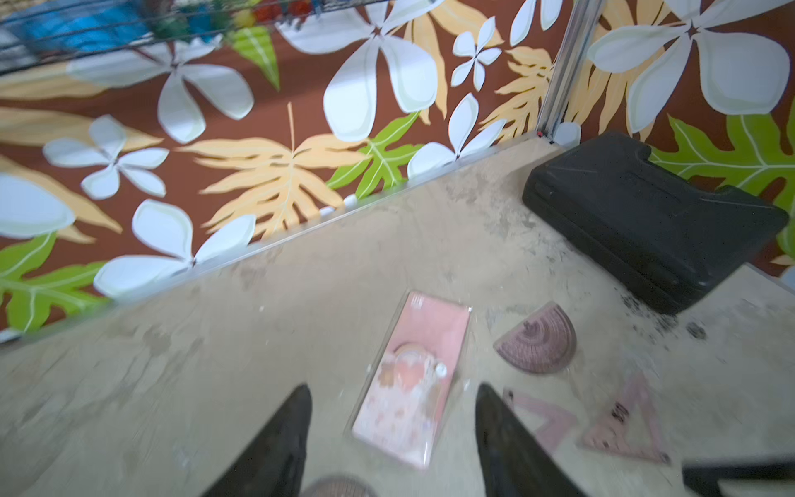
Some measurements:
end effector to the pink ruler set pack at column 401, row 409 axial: 4.7 inches.
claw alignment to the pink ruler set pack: 0.3 inches right / 7.1 inches down.
